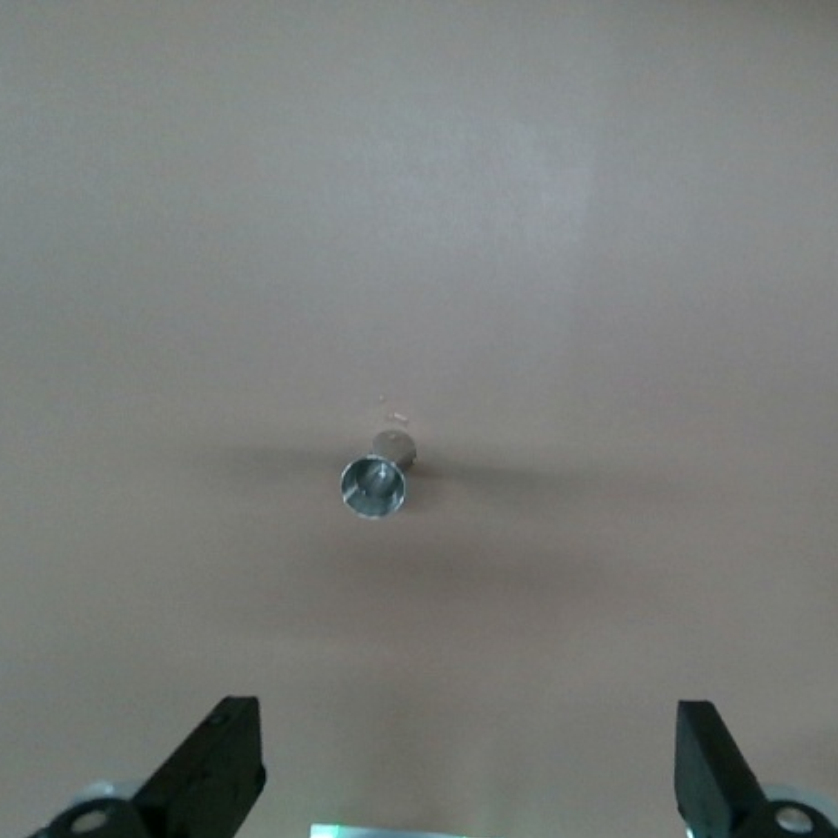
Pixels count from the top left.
tip-to-metal jigger at <371, 480> offset ... Left 0.100 m; up 0.002 m; forward 0.371 m
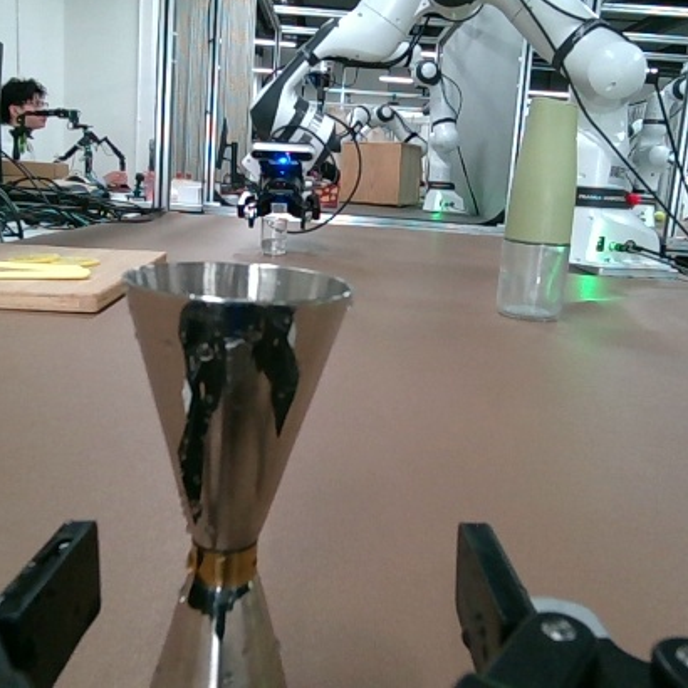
tip-to-metal jigger at <235, 336> offset ... Left 0.005 m; up 0.058 m; back 0.043 m
